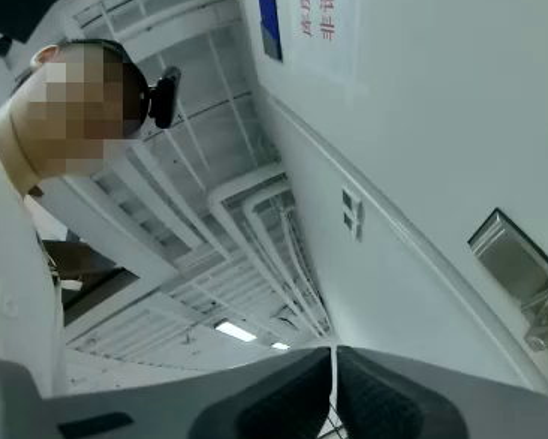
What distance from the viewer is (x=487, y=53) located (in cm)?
12.1

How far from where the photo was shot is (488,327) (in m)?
0.252

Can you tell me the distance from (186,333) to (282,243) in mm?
1838

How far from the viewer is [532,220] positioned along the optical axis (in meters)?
0.137

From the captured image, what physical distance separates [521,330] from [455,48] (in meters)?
0.359

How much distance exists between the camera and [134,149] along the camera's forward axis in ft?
3.844

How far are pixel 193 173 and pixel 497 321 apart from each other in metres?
1.662

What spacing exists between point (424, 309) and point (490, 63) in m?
0.589

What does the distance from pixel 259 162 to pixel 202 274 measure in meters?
1.207

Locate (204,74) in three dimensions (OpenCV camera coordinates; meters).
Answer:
(-0.416, -0.798, 1.182)

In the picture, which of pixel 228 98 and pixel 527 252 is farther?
pixel 228 98

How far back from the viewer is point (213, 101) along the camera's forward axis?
1302 mm

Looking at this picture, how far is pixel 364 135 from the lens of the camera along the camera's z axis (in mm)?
381

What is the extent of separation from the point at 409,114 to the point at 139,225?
1909 mm

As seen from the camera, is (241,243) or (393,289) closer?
(393,289)

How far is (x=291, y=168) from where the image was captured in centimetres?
125.2

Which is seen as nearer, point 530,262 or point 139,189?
point 530,262

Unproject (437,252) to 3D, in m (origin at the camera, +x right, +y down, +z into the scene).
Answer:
(0.293, 0.057, 0.335)

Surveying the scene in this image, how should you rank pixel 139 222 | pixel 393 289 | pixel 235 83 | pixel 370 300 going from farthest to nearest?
pixel 139 222 → pixel 235 83 → pixel 370 300 → pixel 393 289

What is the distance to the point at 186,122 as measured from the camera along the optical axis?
1.315 meters

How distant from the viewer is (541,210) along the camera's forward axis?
0.409ft

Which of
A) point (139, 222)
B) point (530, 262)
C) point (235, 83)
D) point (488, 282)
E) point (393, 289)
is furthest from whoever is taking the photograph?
point (139, 222)

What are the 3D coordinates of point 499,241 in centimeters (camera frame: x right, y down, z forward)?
(25.6, 2.2, 17.8)
